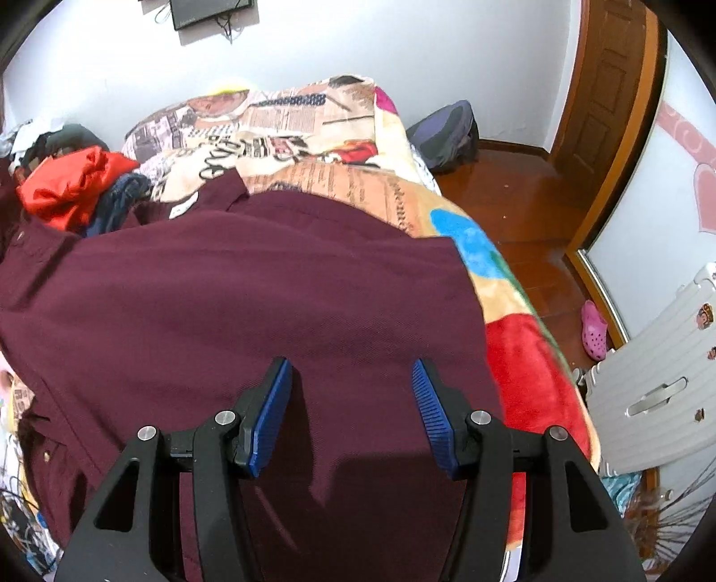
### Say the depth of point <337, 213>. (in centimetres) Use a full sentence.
From the lens, point <337, 213> is about 23.5 centimetres away.

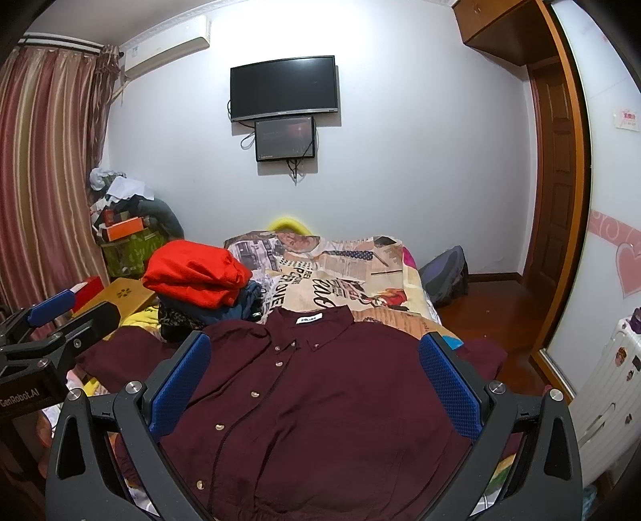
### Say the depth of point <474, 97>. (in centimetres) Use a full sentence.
From the lens, point <474, 97> is about 123.2 centimetres away.

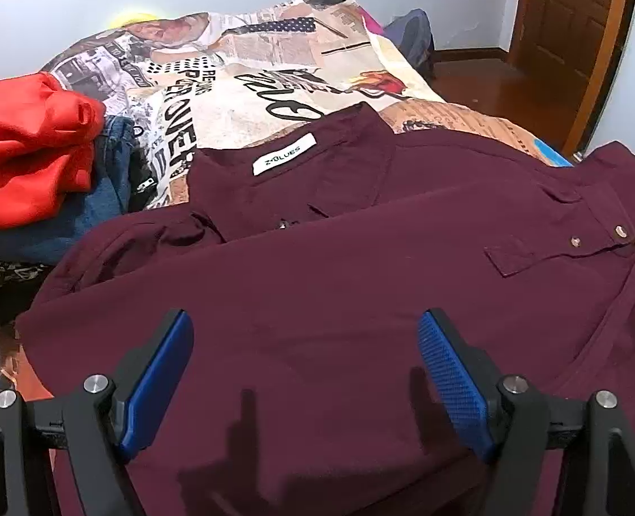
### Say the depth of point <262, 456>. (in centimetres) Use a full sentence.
From the lens, point <262, 456> is about 15.4 centimetres away.

